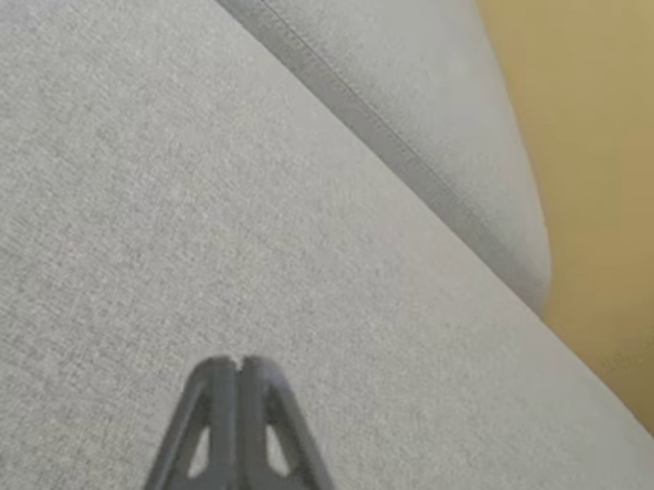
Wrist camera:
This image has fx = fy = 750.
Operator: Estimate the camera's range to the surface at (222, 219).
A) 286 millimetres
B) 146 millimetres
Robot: A)
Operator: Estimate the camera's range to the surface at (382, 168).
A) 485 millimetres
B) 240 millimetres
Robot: A)
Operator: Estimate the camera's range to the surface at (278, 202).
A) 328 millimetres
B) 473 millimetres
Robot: A)
